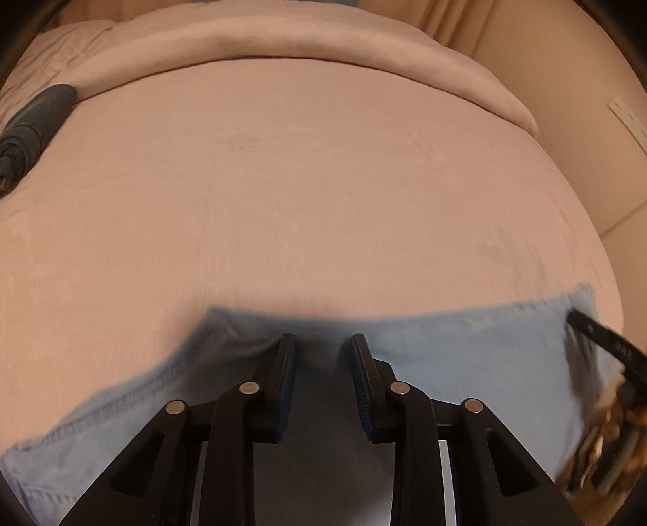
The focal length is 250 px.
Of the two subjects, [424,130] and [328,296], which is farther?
[424,130]

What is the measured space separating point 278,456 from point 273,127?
0.270 m

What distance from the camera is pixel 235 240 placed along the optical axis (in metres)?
0.157

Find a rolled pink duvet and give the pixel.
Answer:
[323,44]

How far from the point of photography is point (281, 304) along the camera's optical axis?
0.472 ft

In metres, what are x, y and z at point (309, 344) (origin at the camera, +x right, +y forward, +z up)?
(-0.008, 0.139, -0.039)

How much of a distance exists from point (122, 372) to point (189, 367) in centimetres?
4.8

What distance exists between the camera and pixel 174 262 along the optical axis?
0.141 metres

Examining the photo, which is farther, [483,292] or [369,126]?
[369,126]

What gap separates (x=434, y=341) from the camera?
0.498 feet

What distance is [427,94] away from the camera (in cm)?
34.4

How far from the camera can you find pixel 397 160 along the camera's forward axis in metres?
0.227

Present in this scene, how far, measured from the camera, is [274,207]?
174 millimetres

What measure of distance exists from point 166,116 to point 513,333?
0.414m

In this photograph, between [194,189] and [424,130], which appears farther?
[424,130]

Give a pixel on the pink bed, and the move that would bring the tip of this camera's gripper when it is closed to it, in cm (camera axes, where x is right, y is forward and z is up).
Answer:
(282, 182), offset (-3.2, 5.6, 10.7)

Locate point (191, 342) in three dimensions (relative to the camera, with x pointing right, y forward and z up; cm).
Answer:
(-7.8, 13.0, -4.0)

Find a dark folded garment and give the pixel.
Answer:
(36, 121)

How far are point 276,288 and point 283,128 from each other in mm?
168

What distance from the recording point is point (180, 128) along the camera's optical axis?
19.7 cm
